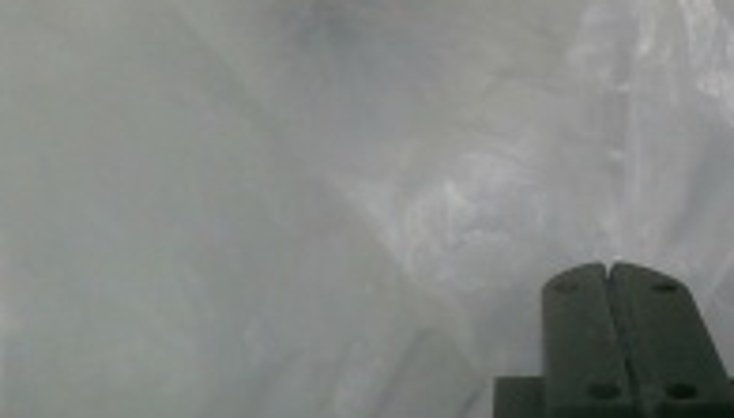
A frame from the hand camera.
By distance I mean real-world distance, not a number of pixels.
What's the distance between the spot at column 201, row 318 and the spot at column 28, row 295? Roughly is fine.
3 cm

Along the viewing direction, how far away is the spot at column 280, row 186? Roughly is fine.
16 cm

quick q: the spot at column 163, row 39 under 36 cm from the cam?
Yes

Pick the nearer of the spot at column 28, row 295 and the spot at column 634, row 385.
The spot at column 634, row 385

